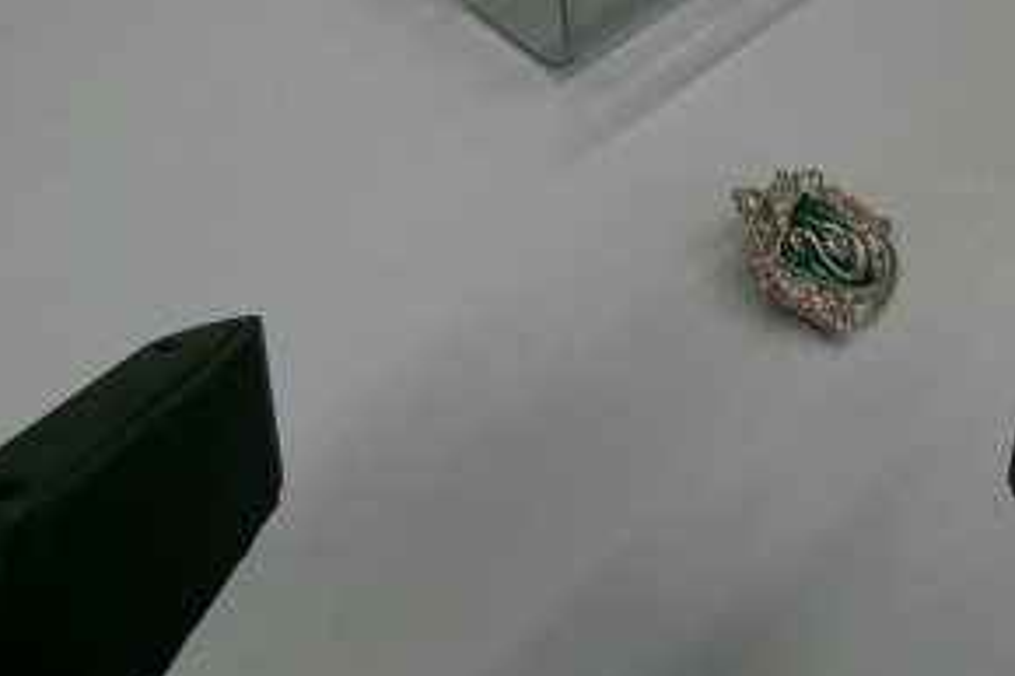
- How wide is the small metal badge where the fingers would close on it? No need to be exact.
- 4 centimetres.
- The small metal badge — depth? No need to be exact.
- 16 centimetres.
